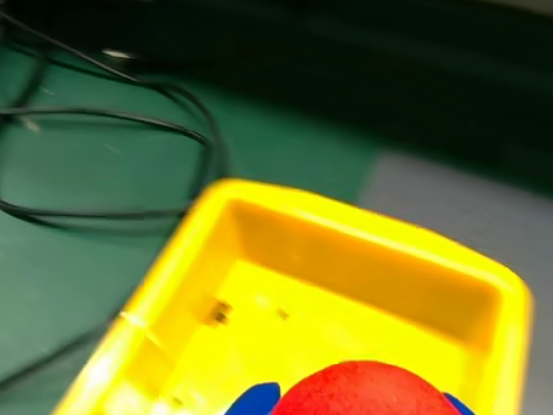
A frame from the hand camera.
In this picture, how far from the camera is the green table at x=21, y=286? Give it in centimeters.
The camera is separated from the green table at x=21, y=286 by 25.6 cm.
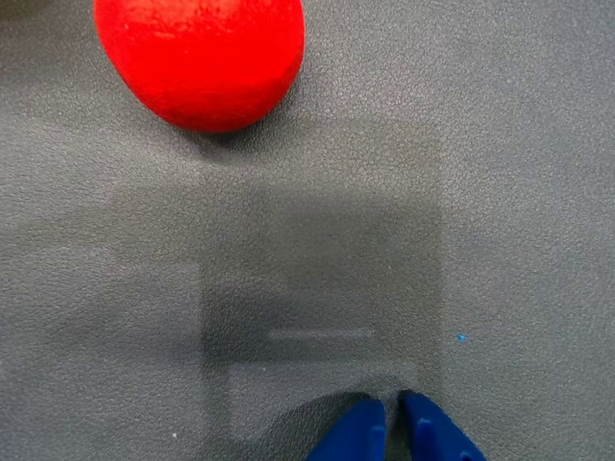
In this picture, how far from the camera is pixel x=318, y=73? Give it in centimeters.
The camera is separated from pixel x=318, y=73 by 9.5 cm.
